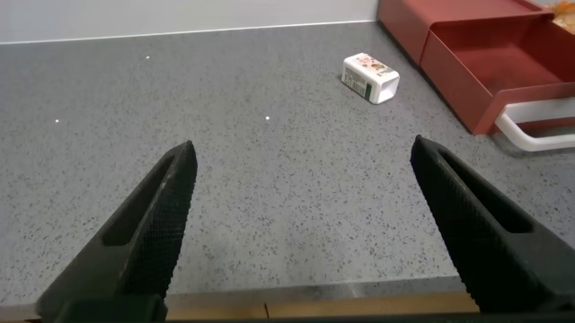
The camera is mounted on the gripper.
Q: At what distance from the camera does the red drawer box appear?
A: Approximately 48.8 centimeters.
